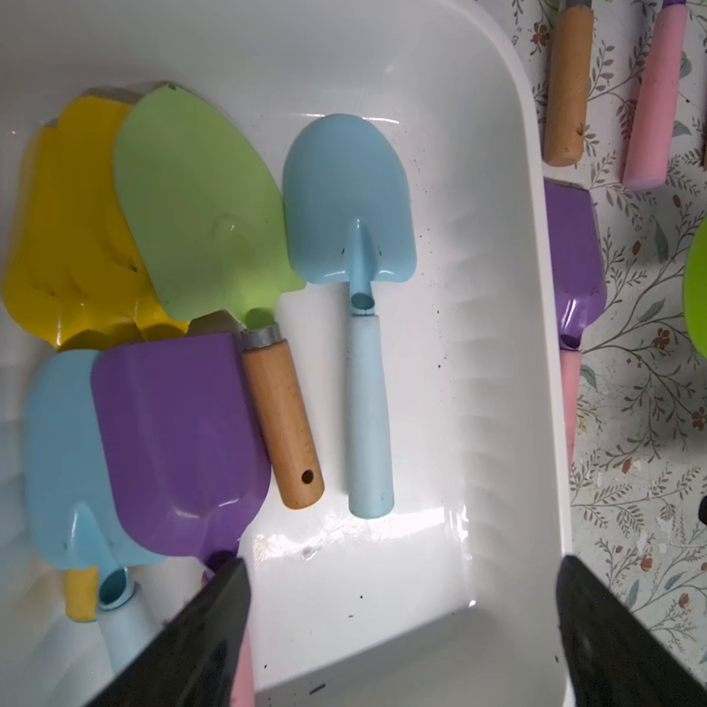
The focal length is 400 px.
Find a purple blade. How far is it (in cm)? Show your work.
Pixel: (183, 443)
Edges: (163, 340), (209, 565)
Size in pixels = sqrt((209 - 163)^2 + (565 - 340)^2) = 230 px
Physical size ≈ 9.4 cm
Depth = focal length * physical size / size in pixels = 400 * 9.4 / 230 = 16.3 cm
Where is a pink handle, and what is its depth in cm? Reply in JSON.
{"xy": [654, 119], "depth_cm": 25.5}
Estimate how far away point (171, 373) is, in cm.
16.4
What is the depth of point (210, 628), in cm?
7.6
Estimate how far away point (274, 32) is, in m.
0.164
